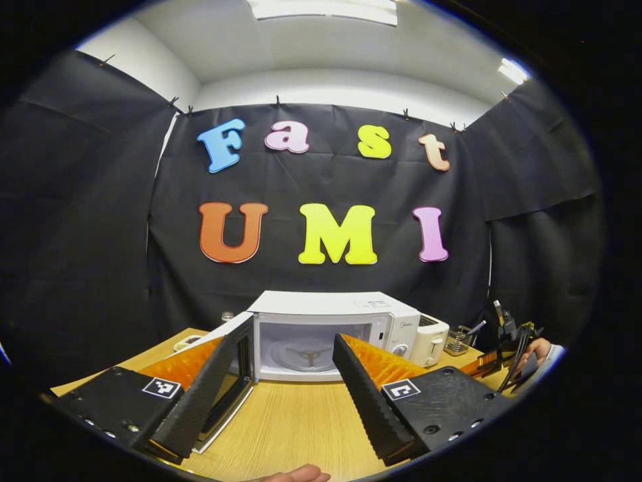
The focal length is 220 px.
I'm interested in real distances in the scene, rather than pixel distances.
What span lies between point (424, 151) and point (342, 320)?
1.111 meters

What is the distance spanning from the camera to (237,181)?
0.884 meters

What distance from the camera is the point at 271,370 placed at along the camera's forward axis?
0.435m

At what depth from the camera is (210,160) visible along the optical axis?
86.8 centimetres

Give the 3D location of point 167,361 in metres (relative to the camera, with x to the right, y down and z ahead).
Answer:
(-0.079, 0.074, 0.075)

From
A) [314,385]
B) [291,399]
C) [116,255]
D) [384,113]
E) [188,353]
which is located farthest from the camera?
[384,113]

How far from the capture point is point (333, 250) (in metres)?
0.904

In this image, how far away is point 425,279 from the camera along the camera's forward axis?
2.969 ft

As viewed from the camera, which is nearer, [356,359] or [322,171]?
[356,359]

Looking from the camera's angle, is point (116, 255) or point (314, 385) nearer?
point (314, 385)

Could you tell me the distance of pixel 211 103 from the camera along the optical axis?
3.047ft

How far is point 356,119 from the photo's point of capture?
1.015m

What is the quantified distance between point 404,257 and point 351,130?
773mm

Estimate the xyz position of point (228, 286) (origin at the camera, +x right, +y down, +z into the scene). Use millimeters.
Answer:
(-374, 214, 795)

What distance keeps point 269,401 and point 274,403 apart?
13 millimetres

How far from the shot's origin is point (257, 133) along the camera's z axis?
930 millimetres

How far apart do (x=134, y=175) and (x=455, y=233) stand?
1541 mm

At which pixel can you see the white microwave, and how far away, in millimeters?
(332, 314), 416 millimeters
